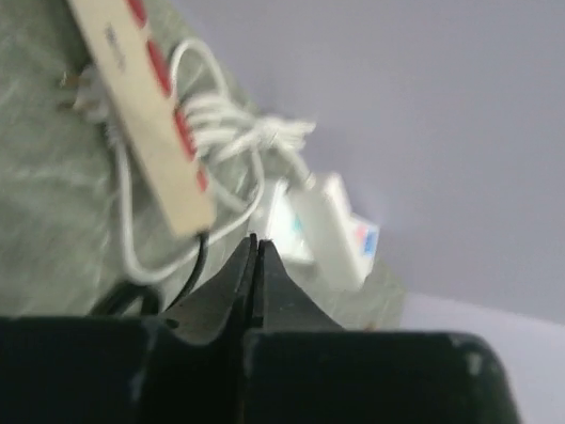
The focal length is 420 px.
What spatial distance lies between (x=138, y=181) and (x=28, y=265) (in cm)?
9.7

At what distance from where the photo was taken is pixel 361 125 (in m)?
0.41

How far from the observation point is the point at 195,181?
285 mm

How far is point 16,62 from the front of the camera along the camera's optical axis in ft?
0.78

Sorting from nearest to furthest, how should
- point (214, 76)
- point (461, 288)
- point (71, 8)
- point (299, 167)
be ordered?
point (71, 8), point (214, 76), point (299, 167), point (461, 288)

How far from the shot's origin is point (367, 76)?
341 millimetres

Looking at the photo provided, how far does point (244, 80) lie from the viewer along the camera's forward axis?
1.311 feet

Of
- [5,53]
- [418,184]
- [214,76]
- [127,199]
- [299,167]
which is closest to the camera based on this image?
[5,53]

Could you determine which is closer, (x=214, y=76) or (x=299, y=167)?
(x=214, y=76)

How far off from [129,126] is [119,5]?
0.07 m

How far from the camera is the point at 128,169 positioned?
12.22 inches

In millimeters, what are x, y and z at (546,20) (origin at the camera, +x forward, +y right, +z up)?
(245, 157, 114)

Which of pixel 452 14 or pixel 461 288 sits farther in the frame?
pixel 461 288

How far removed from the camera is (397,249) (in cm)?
73.1

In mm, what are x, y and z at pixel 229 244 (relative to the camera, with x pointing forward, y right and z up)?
(421, -54, -32)

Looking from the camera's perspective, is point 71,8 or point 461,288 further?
point 461,288

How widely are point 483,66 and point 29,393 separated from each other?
12.97 inches

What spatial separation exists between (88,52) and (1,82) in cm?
6.1

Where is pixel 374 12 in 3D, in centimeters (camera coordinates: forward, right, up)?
(27.9, 6.2, 13.6)

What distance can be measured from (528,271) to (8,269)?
65.7 centimetres

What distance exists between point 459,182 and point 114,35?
367 millimetres

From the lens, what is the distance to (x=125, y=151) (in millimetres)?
301

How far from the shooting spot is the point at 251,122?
37.2cm
